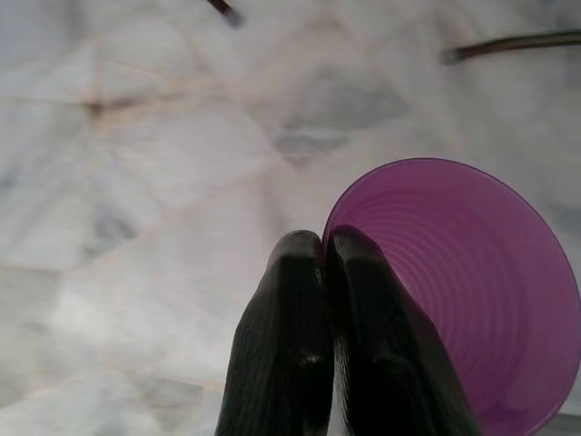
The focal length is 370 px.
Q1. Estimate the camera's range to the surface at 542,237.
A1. Around 0.114 metres.

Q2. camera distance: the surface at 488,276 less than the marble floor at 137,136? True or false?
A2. True

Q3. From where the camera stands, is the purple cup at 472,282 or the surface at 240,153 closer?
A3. It looks like the purple cup at 472,282 is nearer.

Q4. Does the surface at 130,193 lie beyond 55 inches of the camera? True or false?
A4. False

